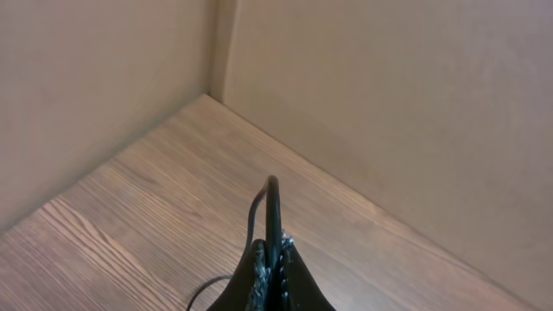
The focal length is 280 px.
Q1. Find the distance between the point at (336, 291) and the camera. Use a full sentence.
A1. Measured from the camera, the point at (336, 291) is 49.5 cm away.

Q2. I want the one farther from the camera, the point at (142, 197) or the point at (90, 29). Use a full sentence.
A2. Between the point at (142, 197) and the point at (90, 29), the one lying at greater depth is the point at (142, 197).

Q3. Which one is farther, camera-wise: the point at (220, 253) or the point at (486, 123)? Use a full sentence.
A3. Between the point at (220, 253) and the point at (486, 123), the more distant from the lens is the point at (220, 253).

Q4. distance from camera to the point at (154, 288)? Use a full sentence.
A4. Along the camera's viewing axis, the point at (154, 288) is 43.6 cm out.

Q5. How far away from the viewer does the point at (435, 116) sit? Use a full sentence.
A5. The camera sees the point at (435, 116) at a depth of 44.2 cm.

